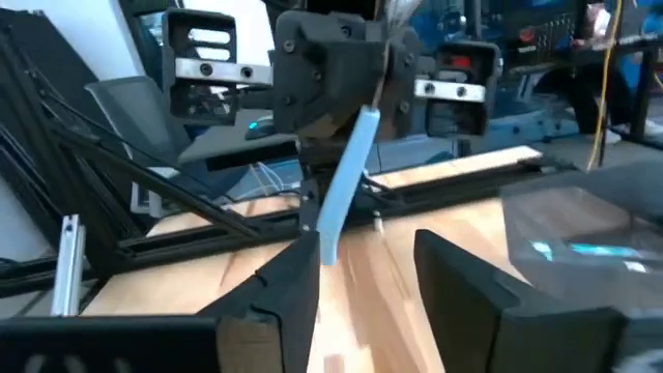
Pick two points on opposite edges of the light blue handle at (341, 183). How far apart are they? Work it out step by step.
Real size ≈ 1.1 cm
Opposite edges: (332, 181), (355, 188)
Size in pixels = √((355 - 332)² + (188 - 181)²) = 24 px
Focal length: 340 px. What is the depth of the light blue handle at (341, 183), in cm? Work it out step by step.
Depth = focal length · real size / size in pixels = 340 · 1.1 / 24 = 15.6 cm
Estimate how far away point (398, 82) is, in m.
0.17
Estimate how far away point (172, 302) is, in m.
0.43
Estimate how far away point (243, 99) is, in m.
0.18
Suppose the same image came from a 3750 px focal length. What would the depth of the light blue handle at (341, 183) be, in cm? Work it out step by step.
Depth = focal length · real size / size in pixels = 3750 · 1.1 / 24 = 171.9 cm
